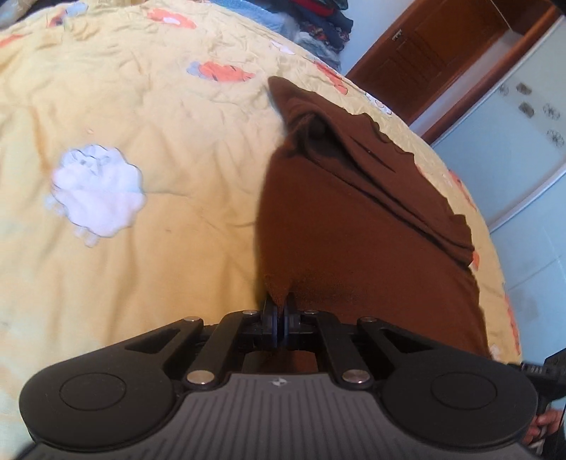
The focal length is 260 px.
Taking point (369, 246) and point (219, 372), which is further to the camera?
point (369, 246)

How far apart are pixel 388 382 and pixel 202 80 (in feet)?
1.010

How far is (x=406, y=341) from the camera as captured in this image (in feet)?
0.254

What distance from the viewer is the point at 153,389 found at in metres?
0.051

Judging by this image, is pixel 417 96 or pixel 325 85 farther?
pixel 417 96

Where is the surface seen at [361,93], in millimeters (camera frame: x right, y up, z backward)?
(227, 397, -640)

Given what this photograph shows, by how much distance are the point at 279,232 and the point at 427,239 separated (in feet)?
0.847

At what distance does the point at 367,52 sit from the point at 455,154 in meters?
1.378

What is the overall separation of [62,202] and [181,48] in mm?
269

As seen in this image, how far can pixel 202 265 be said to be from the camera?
150mm

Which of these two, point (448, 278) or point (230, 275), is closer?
point (230, 275)

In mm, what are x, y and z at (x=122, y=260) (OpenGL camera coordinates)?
(-85, -13, -125)

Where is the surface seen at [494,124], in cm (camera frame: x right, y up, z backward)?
(119.3, 62.3, -101.4)

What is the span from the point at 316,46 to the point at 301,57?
148.9 centimetres

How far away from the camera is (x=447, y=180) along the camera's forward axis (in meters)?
0.699

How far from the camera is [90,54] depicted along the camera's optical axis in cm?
17.2

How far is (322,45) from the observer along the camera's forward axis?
1.604m

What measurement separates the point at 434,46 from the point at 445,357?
2826mm

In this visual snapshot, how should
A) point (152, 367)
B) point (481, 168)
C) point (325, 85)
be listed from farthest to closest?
point (481, 168)
point (325, 85)
point (152, 367)

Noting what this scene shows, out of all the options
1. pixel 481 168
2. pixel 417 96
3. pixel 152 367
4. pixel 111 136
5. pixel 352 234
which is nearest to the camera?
pixel 152 367

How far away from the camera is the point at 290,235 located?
193mm

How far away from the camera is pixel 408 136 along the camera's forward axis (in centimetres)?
67.4

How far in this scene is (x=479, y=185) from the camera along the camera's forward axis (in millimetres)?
1061
